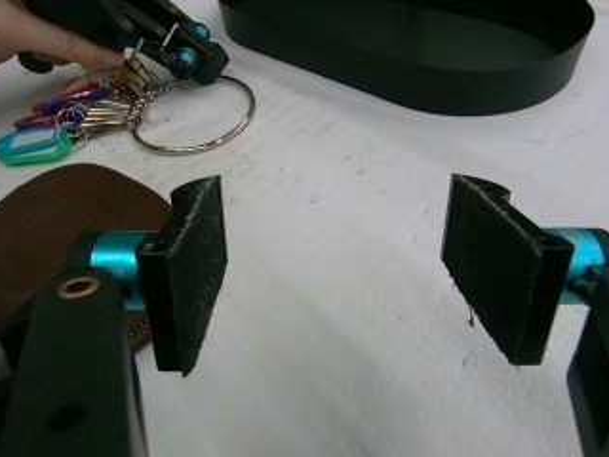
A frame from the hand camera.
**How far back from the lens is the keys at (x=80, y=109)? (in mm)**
276

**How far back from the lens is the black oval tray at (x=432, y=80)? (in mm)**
238

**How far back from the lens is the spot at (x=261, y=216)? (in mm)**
211

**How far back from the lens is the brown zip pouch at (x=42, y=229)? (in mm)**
179

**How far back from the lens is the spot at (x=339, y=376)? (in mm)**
153

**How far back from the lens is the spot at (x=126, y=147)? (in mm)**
262

